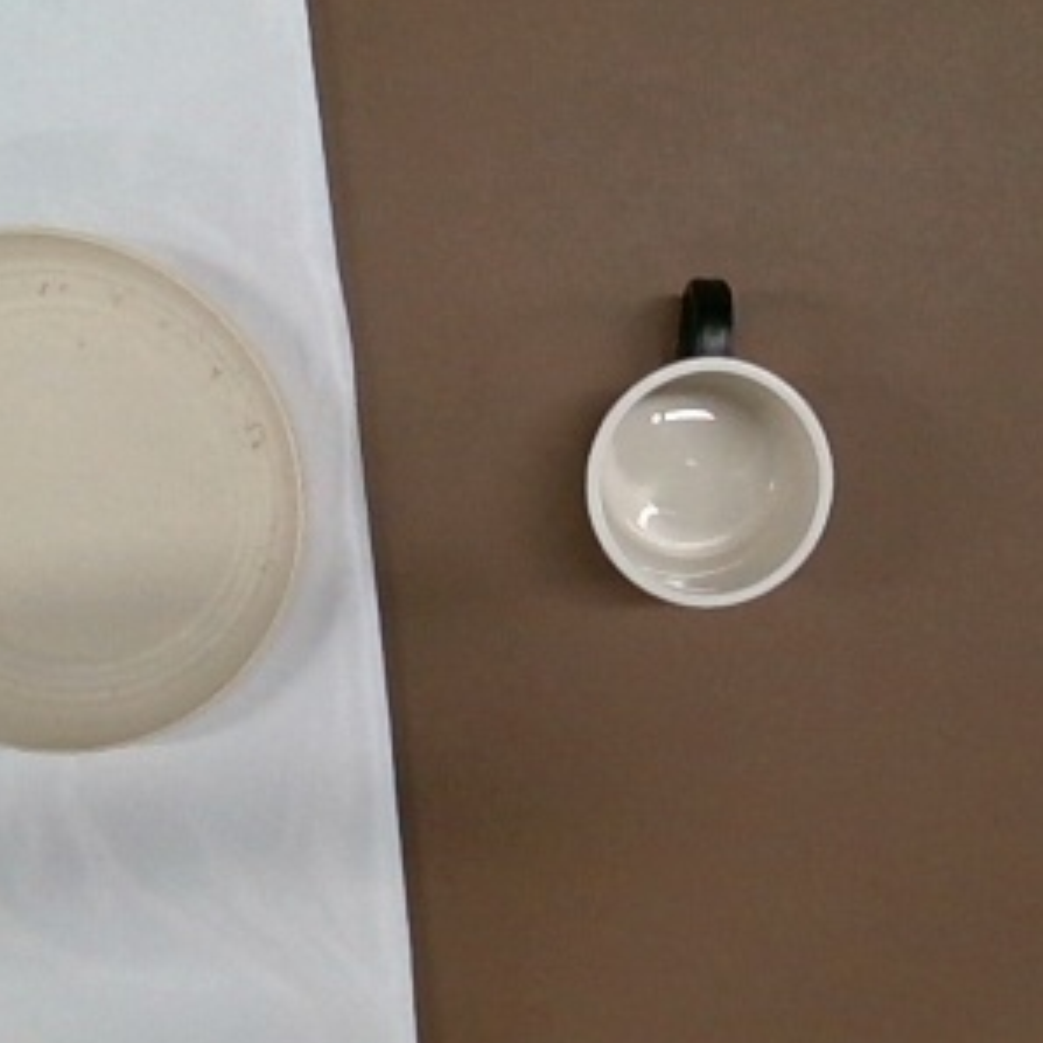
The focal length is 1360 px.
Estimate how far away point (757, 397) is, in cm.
57.0
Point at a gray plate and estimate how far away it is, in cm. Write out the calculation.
Location: (43, 488)
Edge pixels: (43, 232), (43, 750)
Size in pixels = 750 - 232 = 518 px
Physical size ~ 22.5 cm
Depth = focal length * physical size / size in pixels = 1360 * 22.5 / 518 = 59.1 cm
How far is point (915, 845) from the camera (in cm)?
63.7
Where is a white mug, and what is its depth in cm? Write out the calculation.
Location: (712, 481)
Edge pixels: (641, 591), (776, 377)
Size in pixels = sqrt((776 - 641)**2 + (591 - 377)**2) = 253 px
Physical size ~ 10.4 cm
Depth = focal length * physical size / size in pixels = 1360 * 10.4 / 253 = 55.9 cm
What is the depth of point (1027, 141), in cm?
56.7
